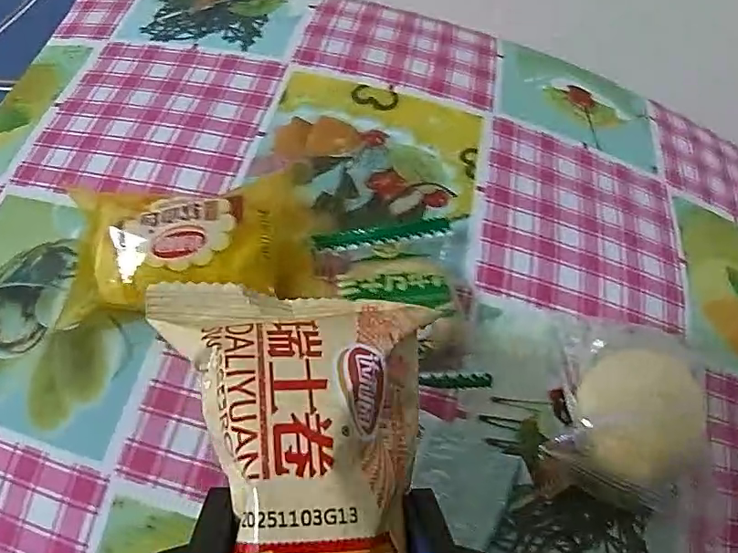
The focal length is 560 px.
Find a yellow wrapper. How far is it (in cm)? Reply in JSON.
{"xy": [249, 234], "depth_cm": 20.6}
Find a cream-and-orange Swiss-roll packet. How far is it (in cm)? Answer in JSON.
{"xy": [310, 387], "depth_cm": 10.1}
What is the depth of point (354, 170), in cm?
27.5
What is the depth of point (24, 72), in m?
0.299
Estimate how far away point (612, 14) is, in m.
0.291
